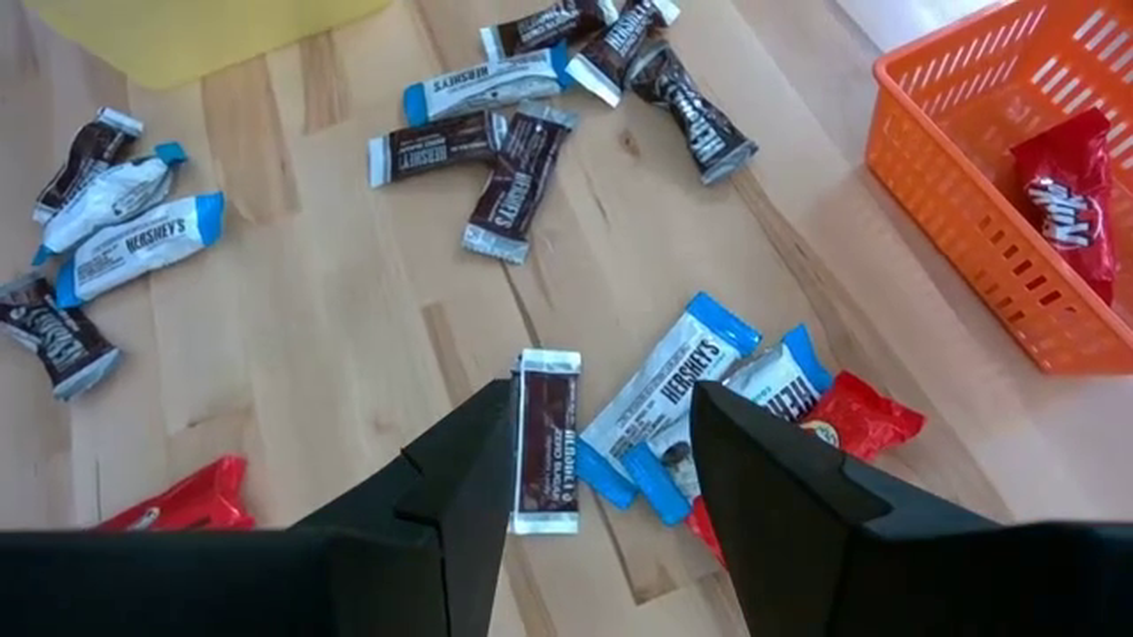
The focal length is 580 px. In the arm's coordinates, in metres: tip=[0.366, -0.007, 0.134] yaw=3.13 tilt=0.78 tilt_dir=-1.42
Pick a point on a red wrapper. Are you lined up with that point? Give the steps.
Red wrapper: at (1064, 158)
Going straight down, the gripper lands at: (640, 491)
Gap right in the picture ≈ 0.185 m
Gap up in the picture ≈ 0.130 m
Picture right, in the arm's axes = (cos(yaw), sin(yaw)) = (cos(3.13), sin(3.13)) = (-1.000, 0.012)
Picture up, in the arm's axes = (-sin(yaw), cos(yaw)) = (-0.012, -1.000)
Move = gap right × picture right + gap up × picture up = 0.185 × (-1.000, 0.012) + 0.130 × (-0.012, -1.000) = (-0.187, -0.128) m
Target = tip + move = (0.366, -0.007) + (-0.187, -0.128) = (0.179, -0.135) m
Distance to move = √((-0.187)² + (-0.128)²) = 0.227 m
Lined up (within 0.02 m)? 0.227 ≥ 0.02, so no
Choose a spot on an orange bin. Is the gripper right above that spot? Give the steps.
Orange bin: at (1029, 62)
Going straight down, the gripper lands at: (640, 491)
Gap right in the picture ≈ 0.193 m
Gap up in the picture ≈ 0.190 m
Picture right, in the arm's axes = (cos(yaw), sin(yaw)) = (cos(3.13), sin(3.13)) = (-1.000, 0.012)
Picture up, in the arm's axes = (-sin(yaw), cos(yaw)) = (-0.012, -1.000)
Move = gap right × picture right + gap up × picture up = 0.193 × (-1.000, 0.012) + 0.190 × (-0.012, -1.000) = (-0.195, -0.188) m
Target = tip + move = (0.366, -0.007) + (-0.195, -0.188) = (0.171, -0.195) m
Distance to move = √((-0.195)² + (-0.188)²) = 0.271 m
Lined up (within 0.02 m)? 0.271 ≥ 0.02, so no
